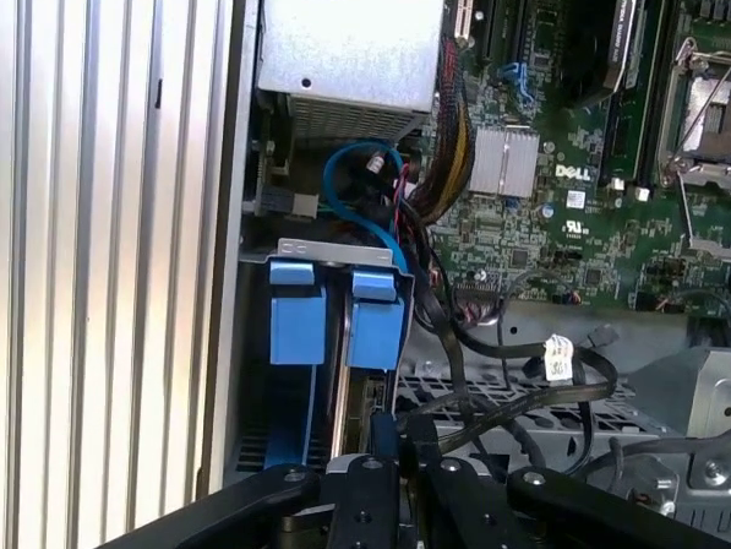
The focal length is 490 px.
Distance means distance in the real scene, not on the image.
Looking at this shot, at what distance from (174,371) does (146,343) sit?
0.028 m

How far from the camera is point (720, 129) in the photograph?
13.66 inches

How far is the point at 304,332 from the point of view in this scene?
0.187 meters

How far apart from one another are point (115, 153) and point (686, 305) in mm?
421

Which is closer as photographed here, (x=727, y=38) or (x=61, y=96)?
(x=61, y=96)

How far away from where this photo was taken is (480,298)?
0.334 m

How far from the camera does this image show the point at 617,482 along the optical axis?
223mm

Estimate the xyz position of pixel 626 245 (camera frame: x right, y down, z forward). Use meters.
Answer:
(0.188, -0.021, 0.349)

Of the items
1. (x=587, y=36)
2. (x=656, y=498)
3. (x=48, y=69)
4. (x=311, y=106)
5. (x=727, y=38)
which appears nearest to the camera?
(x=311, y=106)

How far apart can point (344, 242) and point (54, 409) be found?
26.2 cm

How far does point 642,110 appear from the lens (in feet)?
1.005

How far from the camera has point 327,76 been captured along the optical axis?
169mm

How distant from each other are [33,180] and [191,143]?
10.4cm

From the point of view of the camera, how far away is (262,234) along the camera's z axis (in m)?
0.212

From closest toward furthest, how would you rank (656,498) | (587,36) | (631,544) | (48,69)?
(631,544)
(656,498)
(587,36)
(48,69)

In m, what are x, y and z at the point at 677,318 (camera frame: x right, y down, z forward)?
(0.243, 0.034, 0.375)

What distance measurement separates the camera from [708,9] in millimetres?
331

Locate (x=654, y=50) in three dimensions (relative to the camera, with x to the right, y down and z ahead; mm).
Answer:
(188, -145, 316)

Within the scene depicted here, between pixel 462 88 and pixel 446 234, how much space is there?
10.9 cm

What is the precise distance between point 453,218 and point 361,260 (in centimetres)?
15.8

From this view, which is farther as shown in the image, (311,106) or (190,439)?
(190,439)

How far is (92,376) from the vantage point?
13.06 inches

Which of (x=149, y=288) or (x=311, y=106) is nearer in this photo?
(x=311, y=106)
